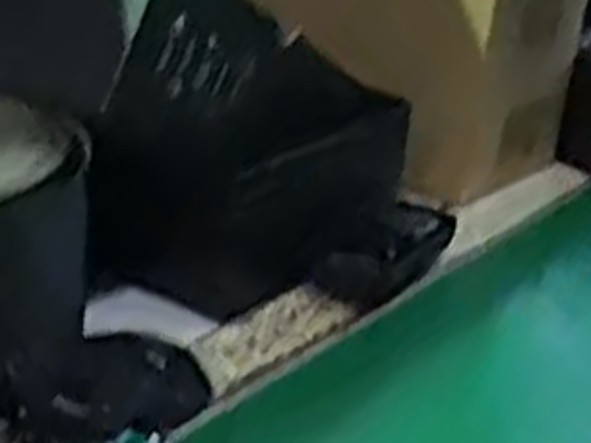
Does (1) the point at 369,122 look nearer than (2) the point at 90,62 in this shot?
No

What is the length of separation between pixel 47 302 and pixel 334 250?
0.584ft

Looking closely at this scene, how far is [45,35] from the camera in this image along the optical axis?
2.150 feet

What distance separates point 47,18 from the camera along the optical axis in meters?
0.652

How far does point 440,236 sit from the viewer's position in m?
0.842

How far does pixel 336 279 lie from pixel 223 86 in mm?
140

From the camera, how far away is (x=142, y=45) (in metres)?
0.660

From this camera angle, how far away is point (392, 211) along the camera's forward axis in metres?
0.797

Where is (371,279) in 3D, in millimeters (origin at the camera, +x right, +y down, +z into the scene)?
(43, 33, 803)

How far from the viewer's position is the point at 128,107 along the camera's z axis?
0.683 metres

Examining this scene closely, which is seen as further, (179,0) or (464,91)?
(464,91)

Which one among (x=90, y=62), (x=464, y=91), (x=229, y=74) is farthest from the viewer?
(x=464, y=91)

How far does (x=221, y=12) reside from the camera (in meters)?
0.681

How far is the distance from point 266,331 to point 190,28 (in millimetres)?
168

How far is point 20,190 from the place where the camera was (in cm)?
64.5

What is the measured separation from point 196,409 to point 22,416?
8.6cm

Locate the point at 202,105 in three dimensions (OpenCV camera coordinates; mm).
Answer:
(-46, -58, 710)

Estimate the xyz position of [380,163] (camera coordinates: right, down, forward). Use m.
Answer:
(0.047, -0.032, 0.786)

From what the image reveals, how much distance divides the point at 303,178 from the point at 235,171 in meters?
0.041

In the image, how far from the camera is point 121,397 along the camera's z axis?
2.187 feet

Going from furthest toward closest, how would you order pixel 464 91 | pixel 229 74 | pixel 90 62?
pixel 464 91, pixel 229 74, pixel 90 62

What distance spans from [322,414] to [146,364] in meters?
0.090
